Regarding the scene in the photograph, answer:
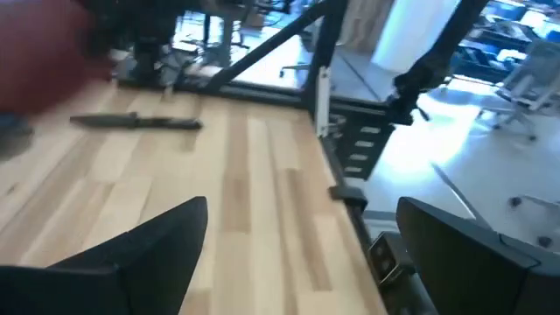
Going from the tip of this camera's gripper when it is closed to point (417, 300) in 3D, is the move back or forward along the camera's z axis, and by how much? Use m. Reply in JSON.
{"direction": "forward", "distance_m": 0.171}

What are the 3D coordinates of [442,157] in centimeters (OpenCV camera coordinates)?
(140.7, -2.3, 247.2)

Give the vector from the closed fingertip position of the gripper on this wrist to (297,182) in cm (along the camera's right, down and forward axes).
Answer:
(1.4, 1.5, 33.6)

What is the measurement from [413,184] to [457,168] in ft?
2.087

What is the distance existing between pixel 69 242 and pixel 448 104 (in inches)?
167.57

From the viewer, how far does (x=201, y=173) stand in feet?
1.370

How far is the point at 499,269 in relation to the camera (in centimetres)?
6.3

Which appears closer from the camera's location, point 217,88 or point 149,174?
point 149,174

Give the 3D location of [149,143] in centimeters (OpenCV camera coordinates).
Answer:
(-21.0, -2.6, 44.8)

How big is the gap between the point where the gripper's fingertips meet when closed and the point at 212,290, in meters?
0.219

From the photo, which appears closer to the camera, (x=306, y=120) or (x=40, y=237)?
(x=40, y=237)

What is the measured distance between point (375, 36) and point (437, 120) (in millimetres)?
2193

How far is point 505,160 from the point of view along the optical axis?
106.64 inches

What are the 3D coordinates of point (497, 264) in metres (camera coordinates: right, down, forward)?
(0.049, 0.024, 0.064)

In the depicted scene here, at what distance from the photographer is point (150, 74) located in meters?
0.593

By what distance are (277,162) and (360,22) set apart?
4.881 metres

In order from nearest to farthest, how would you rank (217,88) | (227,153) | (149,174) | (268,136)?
(149,174) → (227,153) → (268,136) → (217,88)

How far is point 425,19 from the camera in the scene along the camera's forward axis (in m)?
3.479

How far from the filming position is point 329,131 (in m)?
0.702

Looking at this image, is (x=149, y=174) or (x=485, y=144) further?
(x=485, y=144)

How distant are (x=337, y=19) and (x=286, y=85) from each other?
0.657 ft

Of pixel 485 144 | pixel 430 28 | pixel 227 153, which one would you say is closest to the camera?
pixel 227 153

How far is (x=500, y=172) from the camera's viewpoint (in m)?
2.466

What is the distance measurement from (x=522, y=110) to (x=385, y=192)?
9.141 ft

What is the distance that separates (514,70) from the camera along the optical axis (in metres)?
3.409

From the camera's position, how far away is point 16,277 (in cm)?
3.6

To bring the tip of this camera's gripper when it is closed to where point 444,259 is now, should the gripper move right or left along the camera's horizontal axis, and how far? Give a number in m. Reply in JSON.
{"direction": "right", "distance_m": 0.037}
